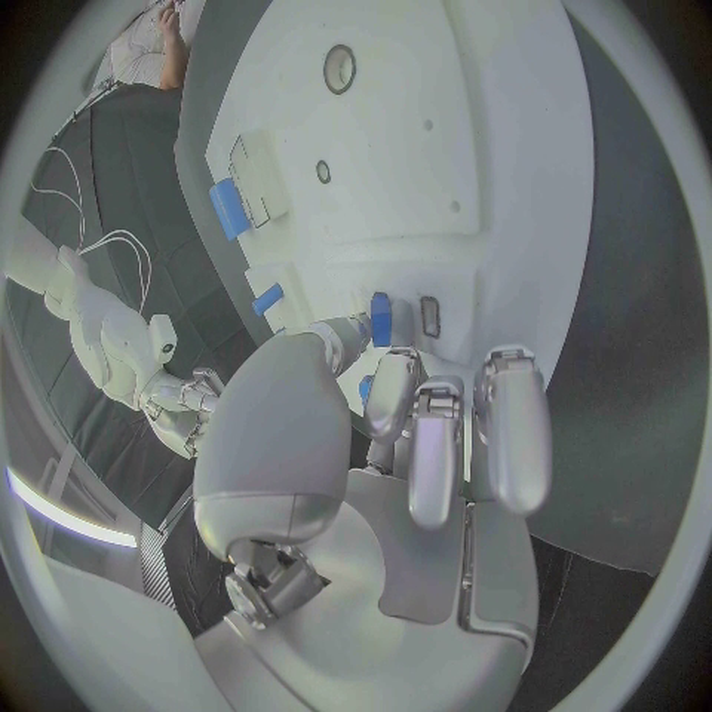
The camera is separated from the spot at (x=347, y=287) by 6.2 inches.
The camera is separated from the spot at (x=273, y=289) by 8.5 inches.
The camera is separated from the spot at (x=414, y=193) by 3.2 inches.
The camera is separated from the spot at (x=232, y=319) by 39.9 inches.
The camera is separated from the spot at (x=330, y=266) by 6.4 inches.
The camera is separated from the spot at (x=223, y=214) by 7.3 inches.
